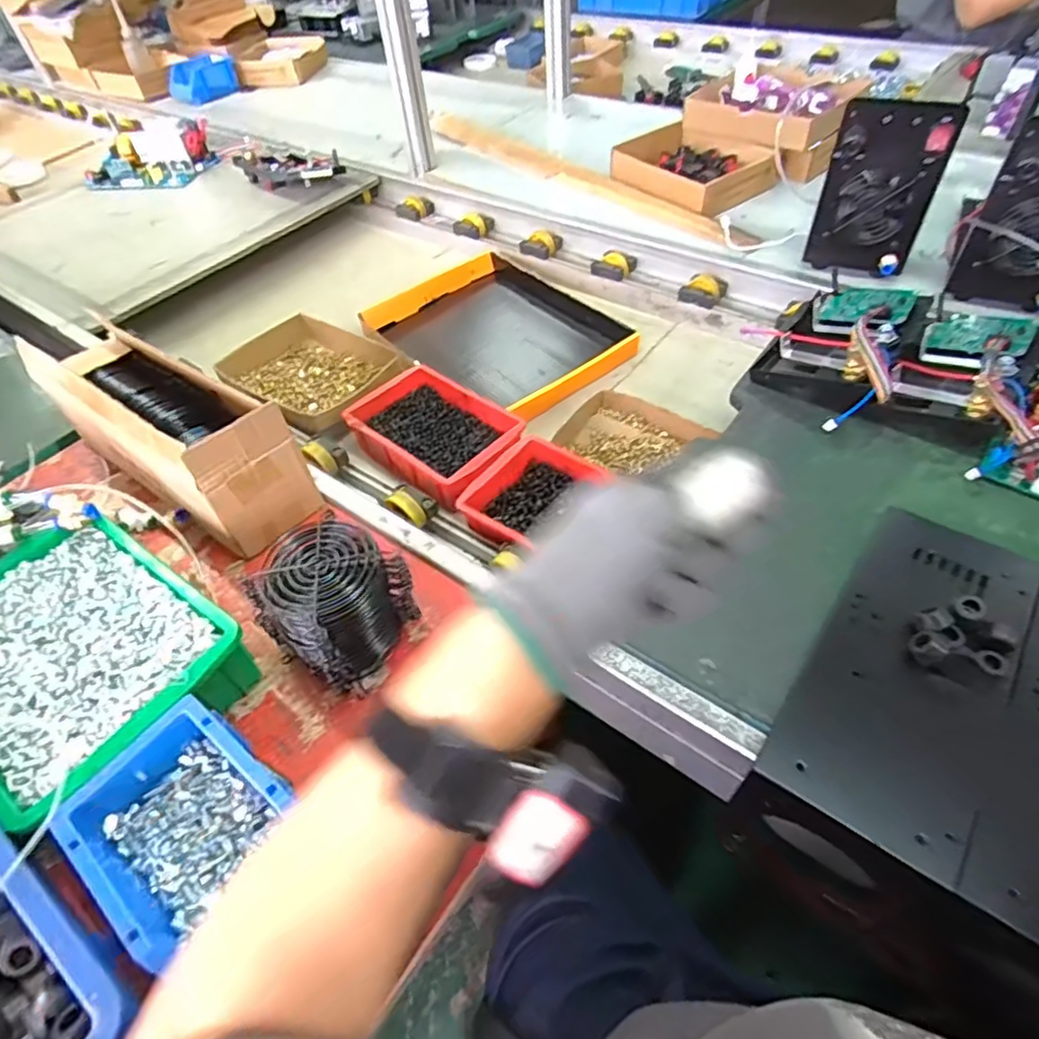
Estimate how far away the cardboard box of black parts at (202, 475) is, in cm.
63.9
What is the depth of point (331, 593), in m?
0.453
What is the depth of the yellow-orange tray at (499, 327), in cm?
92.9
